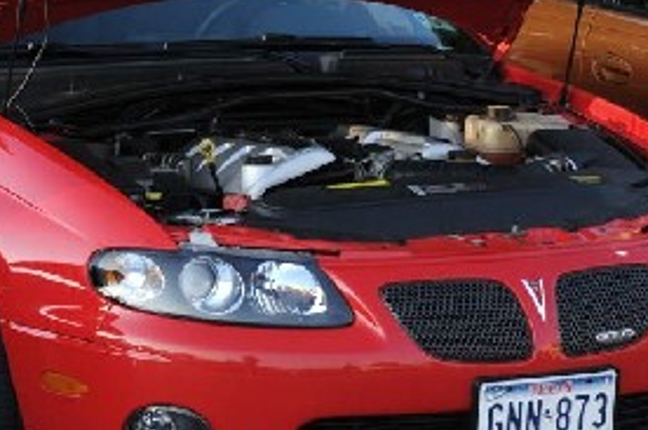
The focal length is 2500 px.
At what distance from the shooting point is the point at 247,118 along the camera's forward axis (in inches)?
246

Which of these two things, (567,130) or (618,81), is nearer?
(567,130)

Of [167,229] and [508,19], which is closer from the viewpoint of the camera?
[167,229]

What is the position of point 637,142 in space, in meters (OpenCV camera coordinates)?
(0.79, -0.18, 6.36)

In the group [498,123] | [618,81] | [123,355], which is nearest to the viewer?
[123,355]

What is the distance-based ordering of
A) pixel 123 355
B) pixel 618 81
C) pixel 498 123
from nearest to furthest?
pixel 123 355, pixel 498 123, pixel 618 81

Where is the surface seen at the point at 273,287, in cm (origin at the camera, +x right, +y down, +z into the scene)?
(-11, 15, 521)

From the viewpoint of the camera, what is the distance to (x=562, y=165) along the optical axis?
6089mm

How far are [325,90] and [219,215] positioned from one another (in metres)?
0.97

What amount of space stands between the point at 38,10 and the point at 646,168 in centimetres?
153

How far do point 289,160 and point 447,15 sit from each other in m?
1.31

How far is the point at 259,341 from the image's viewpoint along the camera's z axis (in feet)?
16.8

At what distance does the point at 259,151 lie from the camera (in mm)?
5834

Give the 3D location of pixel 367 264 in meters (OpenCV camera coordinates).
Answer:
(0.09, 0.10, 5.26)

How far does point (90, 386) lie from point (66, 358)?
8 cm

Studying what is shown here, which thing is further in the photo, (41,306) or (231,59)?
(231,59)

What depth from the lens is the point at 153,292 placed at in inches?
204

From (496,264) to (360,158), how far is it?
29.6 inches

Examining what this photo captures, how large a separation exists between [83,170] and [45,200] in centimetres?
14

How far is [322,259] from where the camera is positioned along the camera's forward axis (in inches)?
207

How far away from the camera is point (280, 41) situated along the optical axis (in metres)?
6.62

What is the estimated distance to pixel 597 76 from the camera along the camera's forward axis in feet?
26.8

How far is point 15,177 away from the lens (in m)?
5.48
